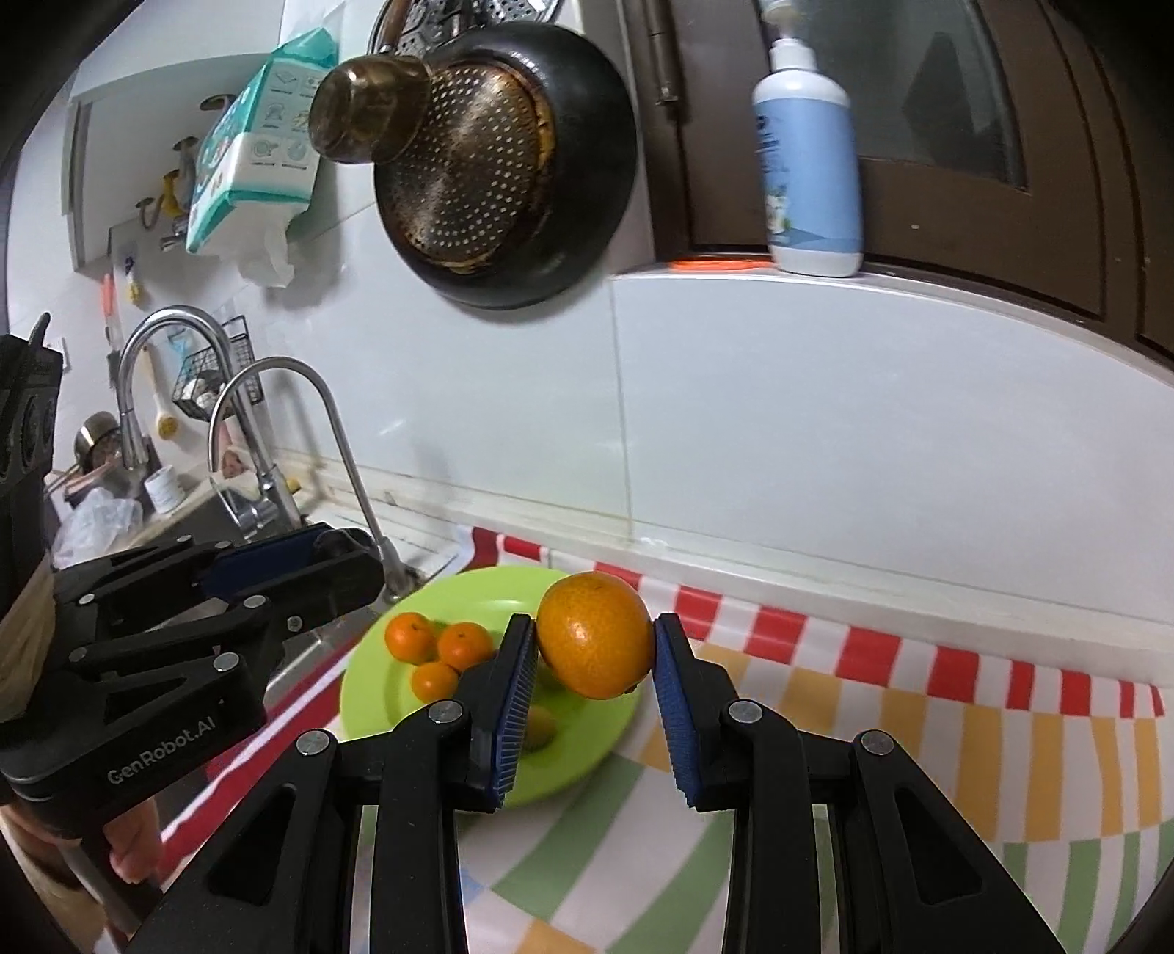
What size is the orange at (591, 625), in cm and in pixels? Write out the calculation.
Actual span ≈ 3.4 cm
Opposite edges: (579, 574), (610, 697)
Apparent span = √((610 - 579)² + (697 - 574)²) = 127 px
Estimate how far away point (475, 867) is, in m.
0.18
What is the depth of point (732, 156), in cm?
23.5
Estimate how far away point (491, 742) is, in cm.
7.3
